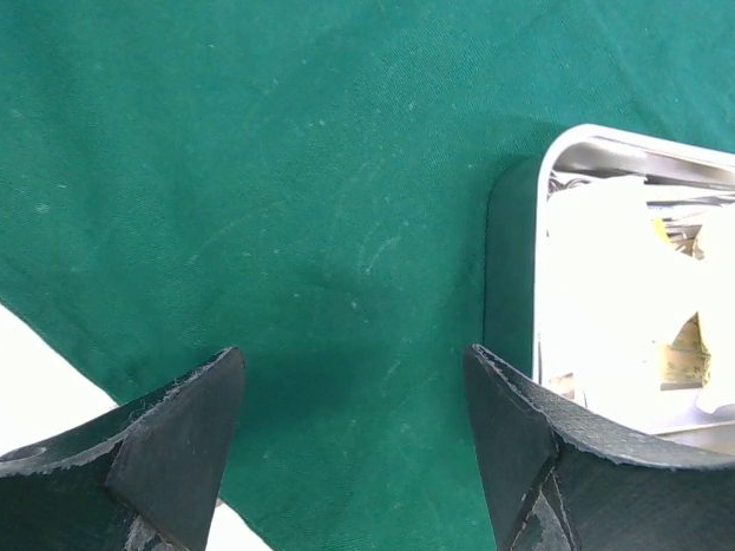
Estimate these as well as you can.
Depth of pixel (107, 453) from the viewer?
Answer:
around 7.2 cm
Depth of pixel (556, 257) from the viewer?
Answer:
around 19.6 cm
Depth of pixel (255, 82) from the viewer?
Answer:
around 17.9 cm
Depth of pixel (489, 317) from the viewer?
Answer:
around 20.6 cm
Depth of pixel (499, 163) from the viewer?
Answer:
around 21.7 cm
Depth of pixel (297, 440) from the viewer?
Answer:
around 18.3 cm
